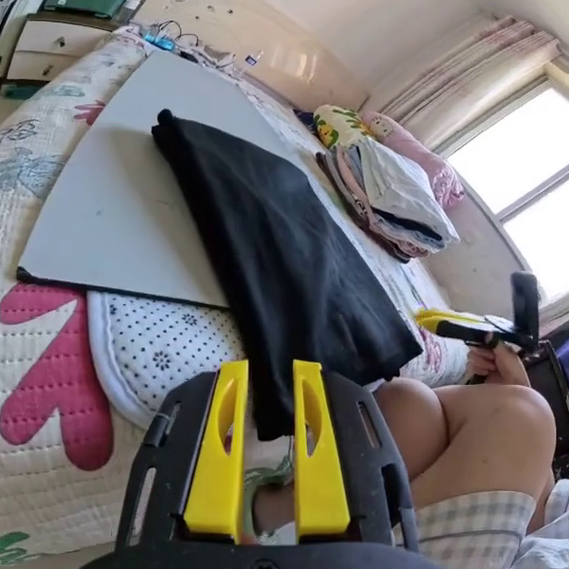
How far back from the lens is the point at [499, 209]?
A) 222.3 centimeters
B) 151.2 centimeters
B) 151.2 centimeters
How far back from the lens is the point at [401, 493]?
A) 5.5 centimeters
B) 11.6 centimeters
A) 5.5 centimeters
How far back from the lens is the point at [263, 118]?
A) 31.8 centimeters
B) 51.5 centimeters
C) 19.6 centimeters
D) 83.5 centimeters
D) 83.5 centimeters
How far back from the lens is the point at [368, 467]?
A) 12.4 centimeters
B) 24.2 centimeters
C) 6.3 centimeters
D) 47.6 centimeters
C) 6.3 centimeters
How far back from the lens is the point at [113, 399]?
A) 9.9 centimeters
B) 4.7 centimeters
A) 9.9 centimeters
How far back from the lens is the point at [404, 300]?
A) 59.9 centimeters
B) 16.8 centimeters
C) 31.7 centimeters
A) 59.9 centimeters
